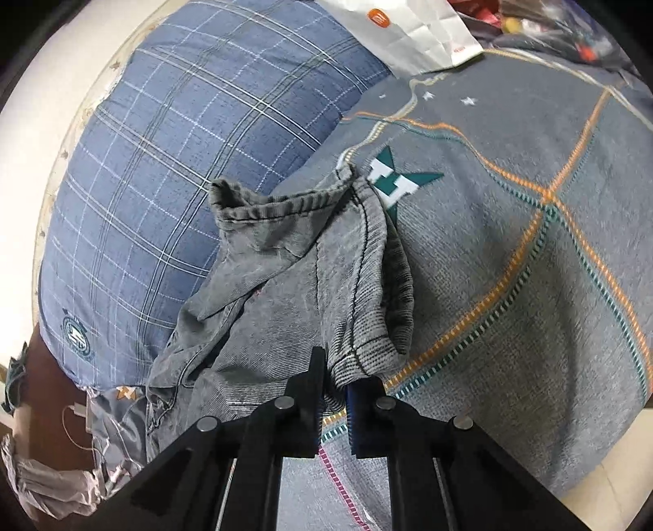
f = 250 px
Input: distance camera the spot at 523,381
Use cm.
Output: The camera is 9.8 cm from the spot at 523,381.
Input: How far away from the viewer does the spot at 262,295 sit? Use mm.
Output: Looks like 240 mm.
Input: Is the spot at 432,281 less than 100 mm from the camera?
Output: no
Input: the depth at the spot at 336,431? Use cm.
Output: Close to 14.9 cm.
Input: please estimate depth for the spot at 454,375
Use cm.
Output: Estimated at 12.5 cm.
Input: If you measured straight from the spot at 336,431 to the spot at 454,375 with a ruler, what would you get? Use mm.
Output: Just about 85 mm.
